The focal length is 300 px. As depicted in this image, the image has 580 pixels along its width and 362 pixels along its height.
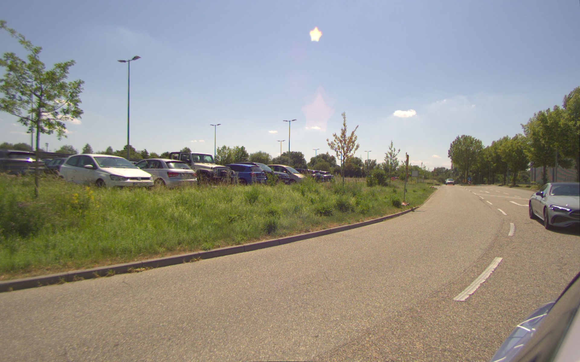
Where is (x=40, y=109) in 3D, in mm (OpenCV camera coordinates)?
(-5273, -1402, 6427)

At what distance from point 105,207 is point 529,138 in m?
45.3

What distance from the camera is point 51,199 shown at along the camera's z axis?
6235 mm

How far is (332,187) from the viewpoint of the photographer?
1730 cm

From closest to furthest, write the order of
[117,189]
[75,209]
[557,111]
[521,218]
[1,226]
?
1. [1,226]
2. [75,209]
3. [117,189]
4. [521,218]
5. [557,111]

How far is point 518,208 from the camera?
589 inches

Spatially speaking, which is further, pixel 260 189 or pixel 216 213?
pixel 260 189

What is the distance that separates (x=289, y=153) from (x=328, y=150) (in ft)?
112

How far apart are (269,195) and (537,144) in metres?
38.3

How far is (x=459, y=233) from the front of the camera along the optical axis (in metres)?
8.32

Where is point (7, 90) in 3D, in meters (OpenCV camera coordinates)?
(-5.08, -1.53, 5.46)

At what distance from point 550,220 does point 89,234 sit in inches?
483

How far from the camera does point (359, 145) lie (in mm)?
17910

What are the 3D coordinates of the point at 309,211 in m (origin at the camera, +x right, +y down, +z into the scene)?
(0.79, 1.08, 10.03)

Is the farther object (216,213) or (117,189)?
(117,189)

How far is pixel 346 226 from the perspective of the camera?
8.96 meters

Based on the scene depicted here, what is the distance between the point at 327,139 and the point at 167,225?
12727 millimetres

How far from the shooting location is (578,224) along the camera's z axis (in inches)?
328

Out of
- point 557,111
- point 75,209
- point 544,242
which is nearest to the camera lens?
point 75,209

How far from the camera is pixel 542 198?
10.5 m

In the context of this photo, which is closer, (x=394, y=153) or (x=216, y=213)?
(x=216, y=213)

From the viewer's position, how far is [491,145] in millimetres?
62302

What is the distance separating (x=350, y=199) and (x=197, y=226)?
6.85m
